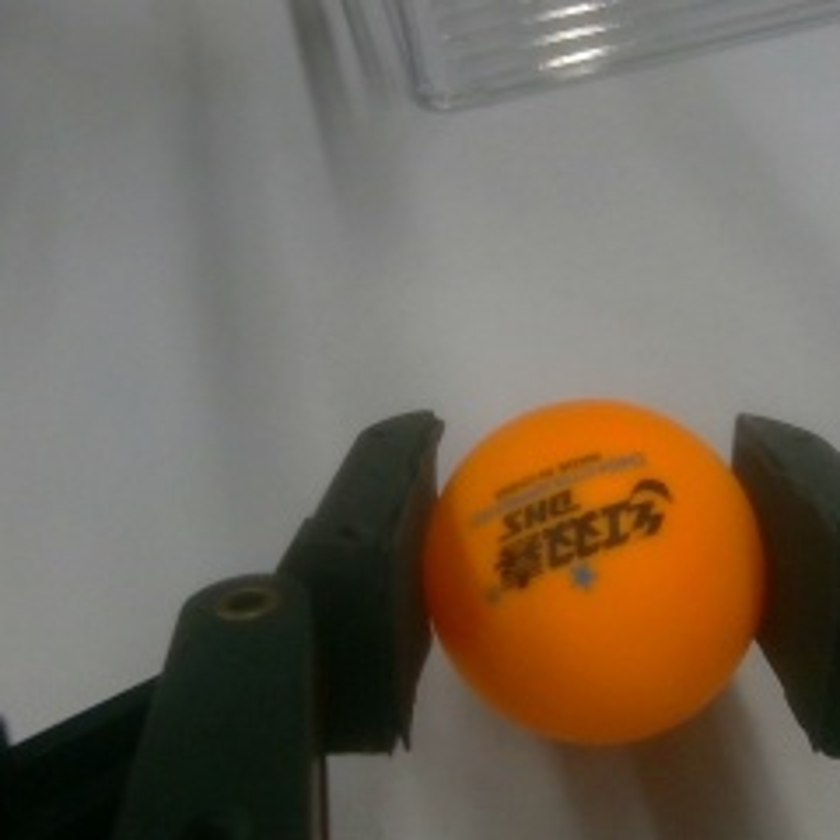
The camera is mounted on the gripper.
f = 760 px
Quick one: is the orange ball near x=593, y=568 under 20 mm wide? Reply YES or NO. NO.
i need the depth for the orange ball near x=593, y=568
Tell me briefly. In camera coordinates, the orange ball near x=593, y=568 has a depth of 0.062 m.
